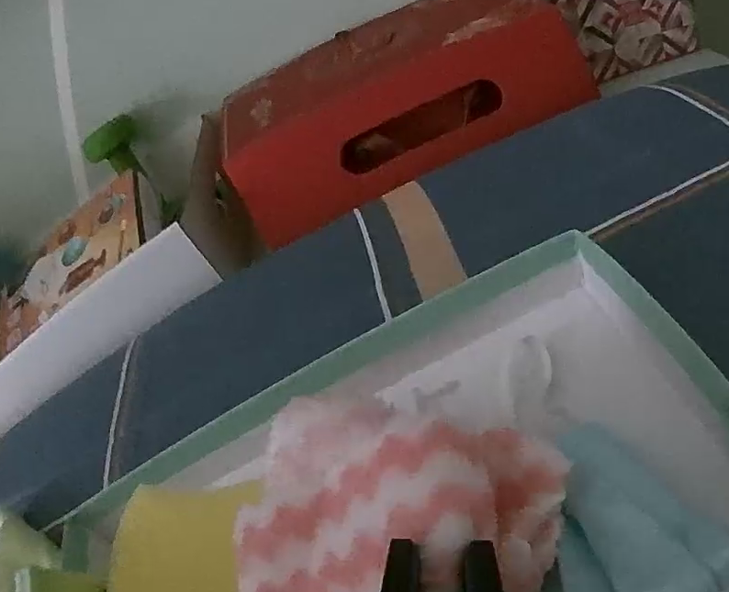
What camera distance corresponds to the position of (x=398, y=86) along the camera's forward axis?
1.504ft

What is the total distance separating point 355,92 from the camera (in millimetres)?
457

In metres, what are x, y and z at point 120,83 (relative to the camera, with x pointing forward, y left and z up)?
(0.630, 0.306, 0.277)

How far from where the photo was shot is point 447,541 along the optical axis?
0.108m

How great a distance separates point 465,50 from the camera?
0.452m

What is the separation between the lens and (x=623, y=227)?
259mm

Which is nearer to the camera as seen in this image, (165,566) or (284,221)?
(165,566)

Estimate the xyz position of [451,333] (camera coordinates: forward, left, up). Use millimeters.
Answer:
(243, -38, -16)

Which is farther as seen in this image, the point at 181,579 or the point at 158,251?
the point at 158,251

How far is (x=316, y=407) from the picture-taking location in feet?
0.536

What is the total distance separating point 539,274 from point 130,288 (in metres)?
0.340

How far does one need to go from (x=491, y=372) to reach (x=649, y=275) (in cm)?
8.5

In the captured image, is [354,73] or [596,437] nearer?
[596,437]

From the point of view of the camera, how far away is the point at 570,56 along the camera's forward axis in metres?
0.453

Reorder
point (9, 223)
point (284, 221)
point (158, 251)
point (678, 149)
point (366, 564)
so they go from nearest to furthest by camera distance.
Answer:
point (366, 564)
point (678, 149)
point (158, 251)
point (284, 221)
point (9, 223)

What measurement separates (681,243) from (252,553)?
22.4cm

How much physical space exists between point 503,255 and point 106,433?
275mm

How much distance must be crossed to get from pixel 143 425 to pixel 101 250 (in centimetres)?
25.9

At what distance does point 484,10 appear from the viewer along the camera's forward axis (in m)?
0.497

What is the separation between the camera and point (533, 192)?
31.5 cm

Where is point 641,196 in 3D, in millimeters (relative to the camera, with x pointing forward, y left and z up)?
(270, -142, 57)

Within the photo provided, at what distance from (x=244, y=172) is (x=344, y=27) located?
30.1cm

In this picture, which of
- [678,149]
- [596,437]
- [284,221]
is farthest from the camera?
[284,221]
